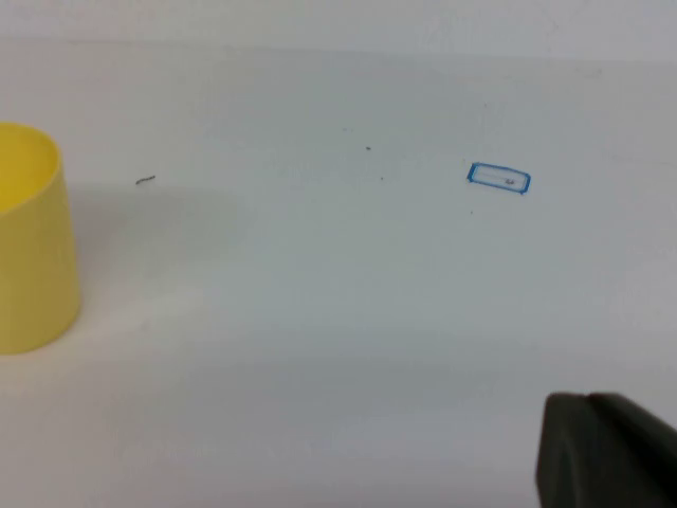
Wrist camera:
Q1. Can you tell how far the spot at pixel (344, 292) is from the camera?
A1. Roughly 30.9 cm from the viewpoint.

Q2. Work out how far the spot at pixel (489, 139) is from the camera's viewpoint.
A2. Looks like 40.7 cm.

Q3. the camera and the spot at pixel (88, 393) less than 20 cm apart? (yes/no)
A3. no

Q4. From this vantage point, how far off is the spot at pixel (241, 91)?
A4. The spot at pixel (241, 91) sits about 44.0 cm away.

Q5. From the camera, how far is the spot at pixel (19, 127)?
A5. Somewhere near 27.9 cm.

Q6. How far away does the spot at pixel (103, 395) sit from the point where this was shot?
A6. It's about 26.4 cm away.

Q7. Tell me how far into the scene the spot at pixel (359, 152) sits, measured from the camera.
A7. 39.2 cm or so.

